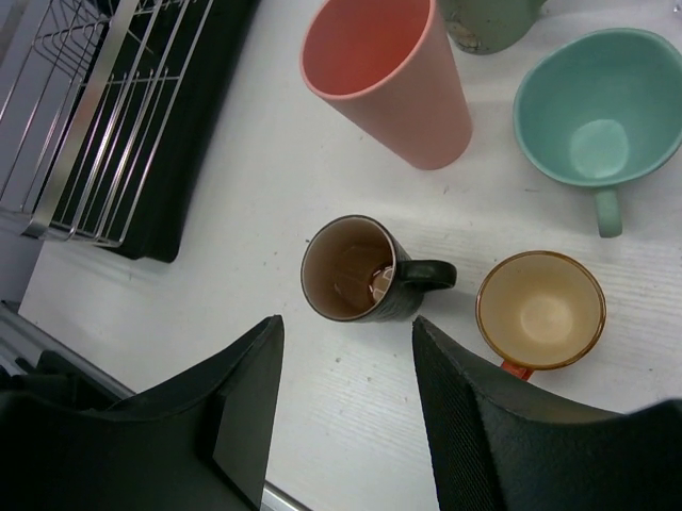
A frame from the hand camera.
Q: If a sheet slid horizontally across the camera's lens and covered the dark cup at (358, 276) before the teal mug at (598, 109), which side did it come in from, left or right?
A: left
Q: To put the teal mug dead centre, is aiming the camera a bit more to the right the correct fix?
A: yes
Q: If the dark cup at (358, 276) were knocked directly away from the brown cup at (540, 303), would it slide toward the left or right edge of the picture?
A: left
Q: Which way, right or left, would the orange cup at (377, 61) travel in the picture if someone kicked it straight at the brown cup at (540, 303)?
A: right
